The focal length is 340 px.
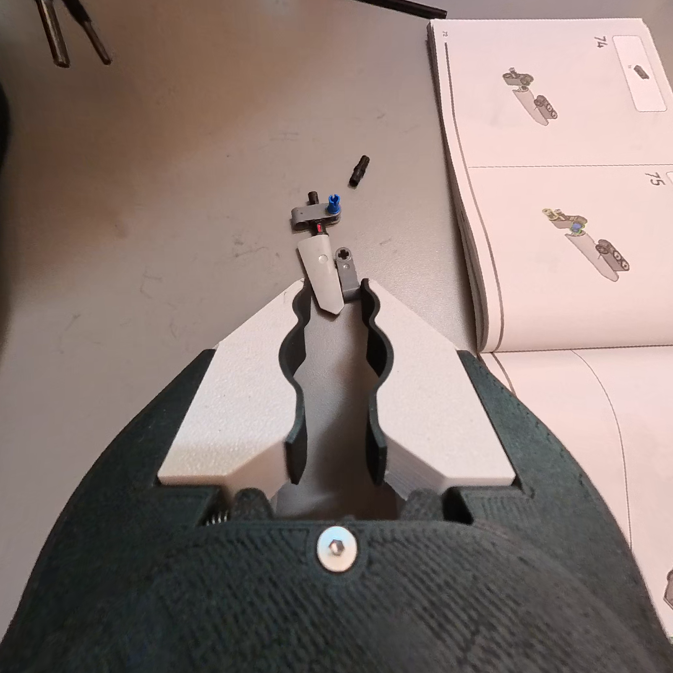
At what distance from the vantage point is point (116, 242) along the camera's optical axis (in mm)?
158

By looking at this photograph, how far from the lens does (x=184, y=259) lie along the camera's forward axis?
157mm

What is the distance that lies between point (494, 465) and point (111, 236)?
0.595ft

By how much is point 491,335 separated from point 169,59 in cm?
22.7

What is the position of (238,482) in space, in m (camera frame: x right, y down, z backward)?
(-0.019, 0.027, -0.066)

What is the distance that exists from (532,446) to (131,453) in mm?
80

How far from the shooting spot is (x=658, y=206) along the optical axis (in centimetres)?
15.2

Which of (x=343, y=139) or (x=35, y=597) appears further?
(x=343, y=139)

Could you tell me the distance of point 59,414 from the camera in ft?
0.468

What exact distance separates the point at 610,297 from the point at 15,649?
0.615ft

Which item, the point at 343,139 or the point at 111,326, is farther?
the point at 343,139

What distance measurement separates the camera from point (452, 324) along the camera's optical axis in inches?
5.96

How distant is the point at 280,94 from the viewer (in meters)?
0.177

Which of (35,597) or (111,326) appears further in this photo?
(111,326)

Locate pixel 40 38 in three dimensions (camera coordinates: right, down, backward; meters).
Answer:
(-0.171, -0.173, -0.183)

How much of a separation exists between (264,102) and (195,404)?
0.173 meters

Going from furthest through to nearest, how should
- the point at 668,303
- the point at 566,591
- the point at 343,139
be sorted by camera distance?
the point at 343,139 > the point at 668,303 > the point at 566,591

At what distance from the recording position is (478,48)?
18.0 centimetres

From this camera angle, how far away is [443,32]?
7.12 inches

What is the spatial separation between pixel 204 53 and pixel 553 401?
0.250 meters

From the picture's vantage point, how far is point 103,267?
0.511ft

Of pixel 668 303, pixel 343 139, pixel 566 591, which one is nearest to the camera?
pixel 566 591

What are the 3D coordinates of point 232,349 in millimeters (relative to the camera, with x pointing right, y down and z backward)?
(-29, 3, -94)
